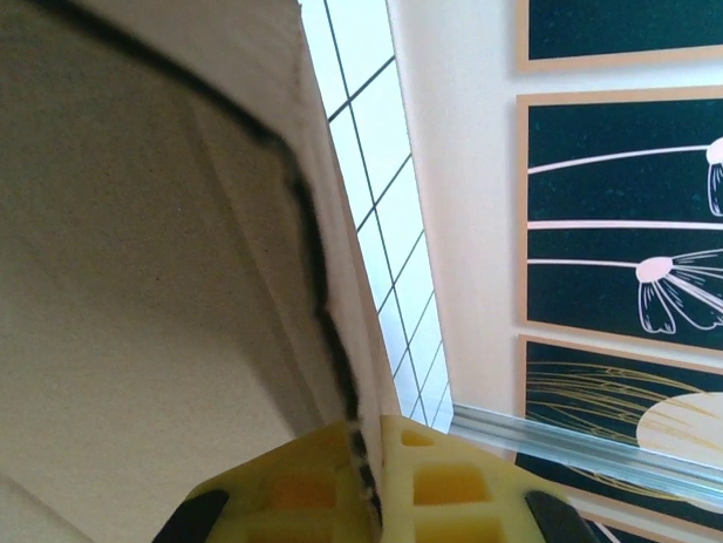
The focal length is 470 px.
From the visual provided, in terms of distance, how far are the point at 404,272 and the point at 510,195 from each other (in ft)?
0.483

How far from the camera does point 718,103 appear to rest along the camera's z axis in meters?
0.384

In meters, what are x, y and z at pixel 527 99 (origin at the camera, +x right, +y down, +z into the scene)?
(0.160, -0.165, 0.442)

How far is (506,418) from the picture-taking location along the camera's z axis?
2.663 feet

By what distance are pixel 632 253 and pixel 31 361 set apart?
21.39 inches

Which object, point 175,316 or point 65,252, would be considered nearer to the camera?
point 65,252

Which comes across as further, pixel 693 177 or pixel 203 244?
pixel 693 177

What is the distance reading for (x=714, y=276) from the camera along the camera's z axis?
48.6cm

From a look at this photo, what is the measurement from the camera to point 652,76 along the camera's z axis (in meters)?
0.390

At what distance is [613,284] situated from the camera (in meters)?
0.544

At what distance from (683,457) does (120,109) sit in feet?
2.821

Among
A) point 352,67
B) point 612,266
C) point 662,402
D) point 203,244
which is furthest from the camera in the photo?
point 662,402

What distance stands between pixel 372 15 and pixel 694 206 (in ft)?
1.165

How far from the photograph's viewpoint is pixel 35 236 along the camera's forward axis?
0.153 meters

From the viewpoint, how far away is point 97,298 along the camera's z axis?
0.169 meters

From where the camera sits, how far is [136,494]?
0.201m

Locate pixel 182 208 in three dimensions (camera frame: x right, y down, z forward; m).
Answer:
(-0.069, -0.024, 0.177)

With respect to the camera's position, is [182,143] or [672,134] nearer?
[182,143]

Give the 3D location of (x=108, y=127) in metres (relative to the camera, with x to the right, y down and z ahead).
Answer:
(-0.088, -0.050, 0.159)

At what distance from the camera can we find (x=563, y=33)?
395 millimetres

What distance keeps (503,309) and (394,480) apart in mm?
606

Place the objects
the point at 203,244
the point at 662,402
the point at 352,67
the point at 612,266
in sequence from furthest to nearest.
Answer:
1. the point at 662,402
2. the point at 612,266
3. the point at 352,67
4. the point at 203,244

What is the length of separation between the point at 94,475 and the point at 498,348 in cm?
60.8
